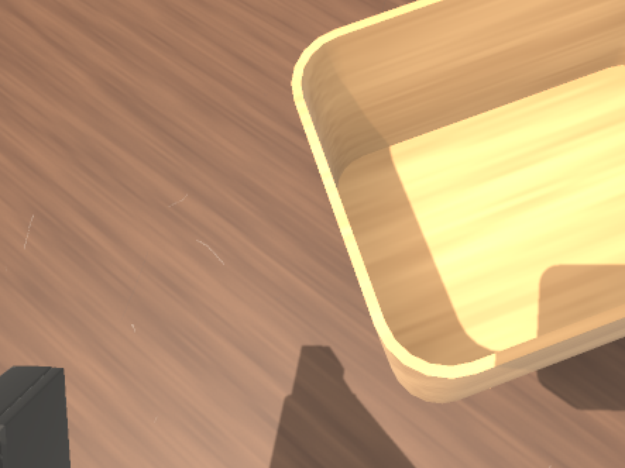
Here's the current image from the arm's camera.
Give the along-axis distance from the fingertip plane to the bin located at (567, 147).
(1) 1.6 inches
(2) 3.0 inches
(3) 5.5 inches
3
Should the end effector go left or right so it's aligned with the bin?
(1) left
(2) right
2
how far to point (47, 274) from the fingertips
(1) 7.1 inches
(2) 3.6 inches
1
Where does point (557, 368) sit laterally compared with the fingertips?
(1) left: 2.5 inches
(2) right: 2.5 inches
2
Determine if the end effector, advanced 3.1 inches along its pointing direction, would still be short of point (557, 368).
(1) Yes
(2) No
1
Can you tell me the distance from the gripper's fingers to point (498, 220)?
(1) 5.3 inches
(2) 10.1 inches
1
